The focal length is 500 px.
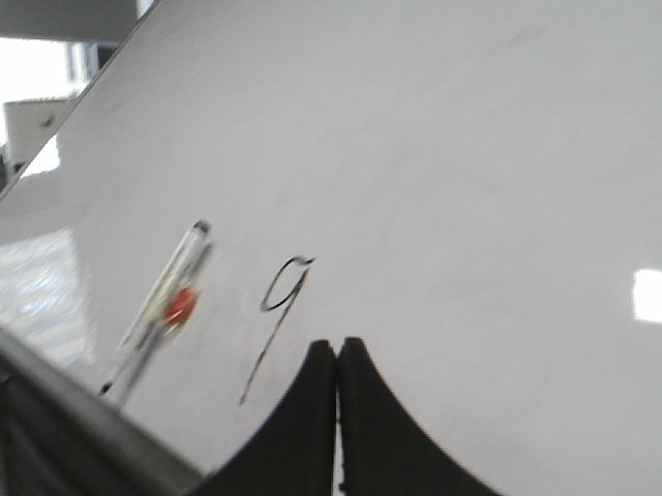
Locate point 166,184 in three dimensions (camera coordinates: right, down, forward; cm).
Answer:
(-18.2, -5.7, 54.6)

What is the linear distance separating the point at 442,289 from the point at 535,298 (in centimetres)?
4.9

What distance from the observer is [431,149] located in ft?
1.161

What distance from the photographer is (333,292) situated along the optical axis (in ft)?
1.064

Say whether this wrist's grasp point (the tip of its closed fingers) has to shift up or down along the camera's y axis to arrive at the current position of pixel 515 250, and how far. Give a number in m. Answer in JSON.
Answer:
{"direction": "up", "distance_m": 0.025}

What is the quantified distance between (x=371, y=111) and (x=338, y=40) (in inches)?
5.51

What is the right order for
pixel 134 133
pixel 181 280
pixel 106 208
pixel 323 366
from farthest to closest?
pixel 134 133 → pixel 106 208 → pixel 181 280 → pixel 323 366

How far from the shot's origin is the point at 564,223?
27.1cm

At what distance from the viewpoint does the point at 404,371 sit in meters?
0.266

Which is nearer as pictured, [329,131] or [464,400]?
[464,400]

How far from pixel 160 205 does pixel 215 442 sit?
0.947 ft

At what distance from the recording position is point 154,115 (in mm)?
683

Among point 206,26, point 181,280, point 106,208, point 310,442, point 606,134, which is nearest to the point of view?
point 310,442

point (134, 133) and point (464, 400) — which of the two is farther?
point (134, 133)

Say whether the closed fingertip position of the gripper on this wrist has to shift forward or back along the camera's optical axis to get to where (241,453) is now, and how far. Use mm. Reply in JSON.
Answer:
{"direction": "back", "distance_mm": 46}

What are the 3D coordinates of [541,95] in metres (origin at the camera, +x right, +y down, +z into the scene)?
(0.134, -0.092, 0.332)

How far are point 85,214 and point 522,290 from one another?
54.3cm

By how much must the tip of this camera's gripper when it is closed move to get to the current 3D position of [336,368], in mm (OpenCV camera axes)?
(0, -7, -20)

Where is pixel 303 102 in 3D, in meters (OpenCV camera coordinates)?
(-0.030, -0.129, 0.485)

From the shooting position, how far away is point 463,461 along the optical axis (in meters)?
0.227

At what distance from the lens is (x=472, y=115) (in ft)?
1.160

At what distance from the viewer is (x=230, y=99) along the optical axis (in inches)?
22.78

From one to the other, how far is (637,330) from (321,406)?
7.71 inches

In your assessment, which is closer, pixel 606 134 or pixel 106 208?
pixel 606 134

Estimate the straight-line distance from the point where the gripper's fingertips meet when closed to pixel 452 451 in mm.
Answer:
142

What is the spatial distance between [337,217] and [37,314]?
0.373 metres

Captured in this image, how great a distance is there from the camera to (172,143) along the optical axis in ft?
1.961
